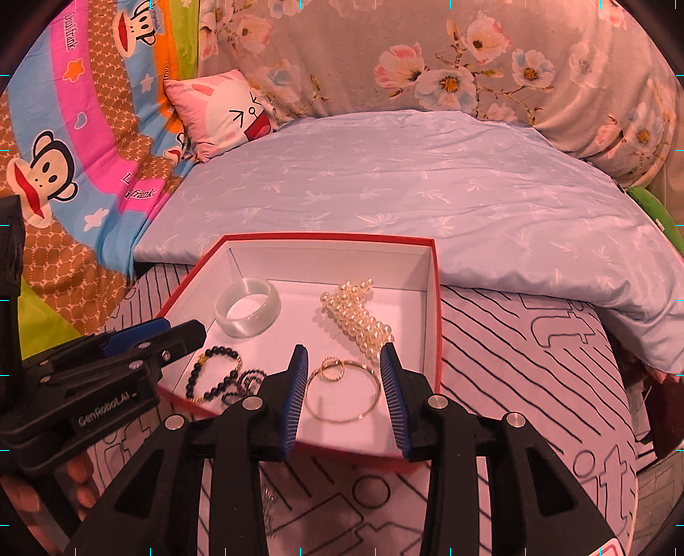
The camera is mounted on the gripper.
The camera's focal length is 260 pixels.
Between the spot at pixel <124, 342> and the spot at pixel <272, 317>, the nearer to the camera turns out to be the spot at pixel <124, 342>.
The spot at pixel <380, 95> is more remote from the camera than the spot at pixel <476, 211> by 44.7 cm.
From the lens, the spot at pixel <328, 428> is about 17.8 cm away.
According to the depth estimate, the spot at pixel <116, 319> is 28.7 cm from the camera.
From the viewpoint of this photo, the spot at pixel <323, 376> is 21.0 cm away.
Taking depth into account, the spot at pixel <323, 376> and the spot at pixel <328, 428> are 4.5 cm apart.
